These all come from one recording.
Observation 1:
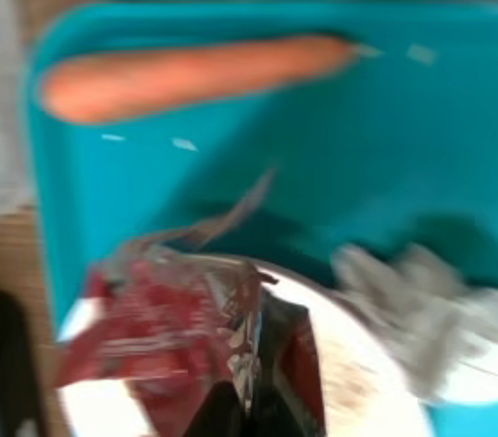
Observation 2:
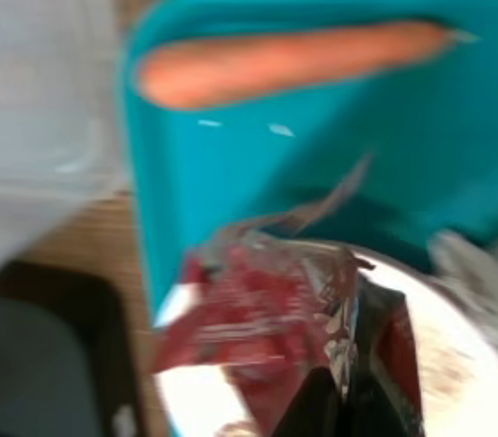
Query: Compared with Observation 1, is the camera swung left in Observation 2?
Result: Yes.
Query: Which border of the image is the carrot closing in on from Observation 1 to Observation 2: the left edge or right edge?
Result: Right edge.
